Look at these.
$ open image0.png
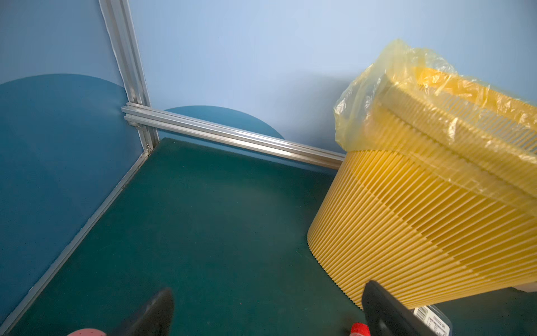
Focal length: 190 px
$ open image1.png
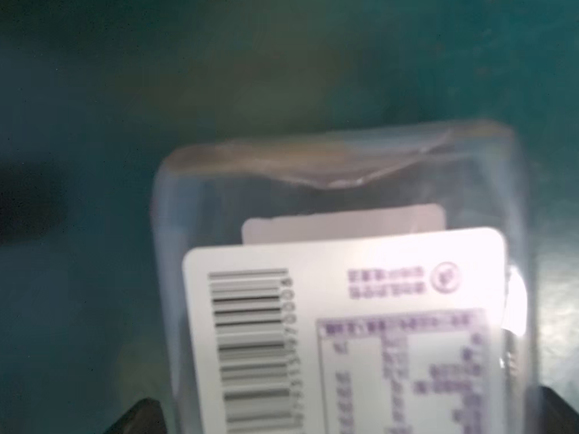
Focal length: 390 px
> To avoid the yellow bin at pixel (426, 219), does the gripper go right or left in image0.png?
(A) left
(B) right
(A) left
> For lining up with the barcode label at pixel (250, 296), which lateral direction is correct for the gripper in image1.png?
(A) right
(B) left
(B) left
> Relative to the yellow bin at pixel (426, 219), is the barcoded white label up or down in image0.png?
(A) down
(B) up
(A) down
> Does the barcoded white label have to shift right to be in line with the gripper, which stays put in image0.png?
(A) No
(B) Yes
(A) No
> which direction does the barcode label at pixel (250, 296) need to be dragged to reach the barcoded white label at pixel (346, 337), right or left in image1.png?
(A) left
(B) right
(B) right
